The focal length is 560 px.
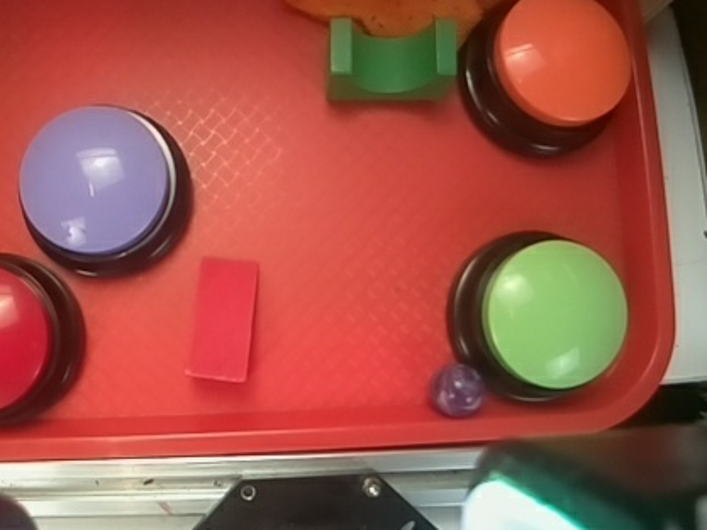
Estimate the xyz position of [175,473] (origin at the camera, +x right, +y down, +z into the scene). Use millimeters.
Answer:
(-86, 102, 257)

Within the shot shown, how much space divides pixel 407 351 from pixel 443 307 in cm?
3.0

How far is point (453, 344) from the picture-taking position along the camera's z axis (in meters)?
0.297

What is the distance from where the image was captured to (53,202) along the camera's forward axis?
0.240 meters

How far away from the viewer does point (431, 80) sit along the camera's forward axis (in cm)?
29.6

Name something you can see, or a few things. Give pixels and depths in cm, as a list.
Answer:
- red wedge block [222,317]: 26.7 cm
- lavender button [97,182]: 24.4 cm
- green button [556,314]: 27.5 cm
- orange button [563,60]: 29.9 cm
- small purple ball [460,390]: 28.1 cm
- green notched block [392,60]: 30.2 cm

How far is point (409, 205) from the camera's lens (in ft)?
1.006

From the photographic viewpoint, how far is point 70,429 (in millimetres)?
252

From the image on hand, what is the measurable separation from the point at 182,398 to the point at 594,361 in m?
0.201

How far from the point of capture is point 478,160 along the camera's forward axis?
1.041 ft

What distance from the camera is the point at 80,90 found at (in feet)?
0.935

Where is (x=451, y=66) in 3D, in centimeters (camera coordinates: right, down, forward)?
(4.8, -9.7, 29.2)

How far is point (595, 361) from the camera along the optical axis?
277 millimetres

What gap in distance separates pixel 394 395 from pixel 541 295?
0.281ft

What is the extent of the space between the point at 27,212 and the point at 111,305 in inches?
2.39
